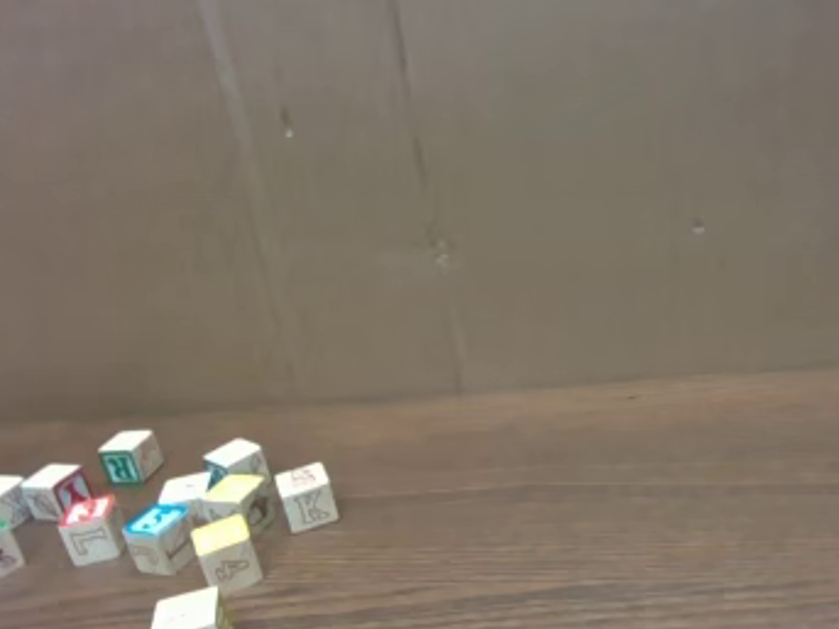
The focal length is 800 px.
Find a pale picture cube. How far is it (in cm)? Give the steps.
Location: (89, 522)
Endpoints: (61, 539), (121, 524)
Apparent size = √((121 − 61)² + (539 − 524)²) = 62 px
True size ≈ 3.7 cm
Depth = focal length × true size / apparent size = 800 × 3.7 / 62 = 47.7 cm
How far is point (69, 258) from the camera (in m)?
0.687
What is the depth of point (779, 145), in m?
0.536
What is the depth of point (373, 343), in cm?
66.1
